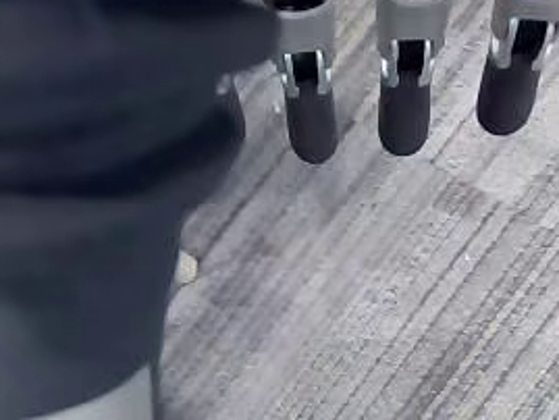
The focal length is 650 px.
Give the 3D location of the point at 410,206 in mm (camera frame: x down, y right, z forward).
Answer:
(-2, 97, 486)

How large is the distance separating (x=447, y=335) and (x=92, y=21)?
0.423 m

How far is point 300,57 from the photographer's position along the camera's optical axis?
17.3cm

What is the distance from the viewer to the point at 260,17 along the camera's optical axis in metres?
0.065

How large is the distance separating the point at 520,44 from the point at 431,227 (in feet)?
1.065

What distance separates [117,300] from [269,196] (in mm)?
470

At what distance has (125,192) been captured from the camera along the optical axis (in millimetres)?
58

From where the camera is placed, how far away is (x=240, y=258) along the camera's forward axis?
0.519m

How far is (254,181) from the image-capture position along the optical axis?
543 millimetres

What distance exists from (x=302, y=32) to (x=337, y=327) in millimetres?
333

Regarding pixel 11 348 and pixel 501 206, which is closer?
pixel 11 348

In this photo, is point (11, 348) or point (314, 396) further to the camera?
point (314, 396)

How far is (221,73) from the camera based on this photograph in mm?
63

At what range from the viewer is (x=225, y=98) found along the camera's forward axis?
0.066 meters

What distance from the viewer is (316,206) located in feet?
1.680

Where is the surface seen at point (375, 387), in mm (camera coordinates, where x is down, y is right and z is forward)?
(124, 67, 444)

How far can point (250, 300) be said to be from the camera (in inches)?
19.76

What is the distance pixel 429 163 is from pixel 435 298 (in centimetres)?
10.5

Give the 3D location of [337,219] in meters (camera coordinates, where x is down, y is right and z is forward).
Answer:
(0.008, 0.045, 0.502)

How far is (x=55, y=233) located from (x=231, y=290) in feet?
1.507
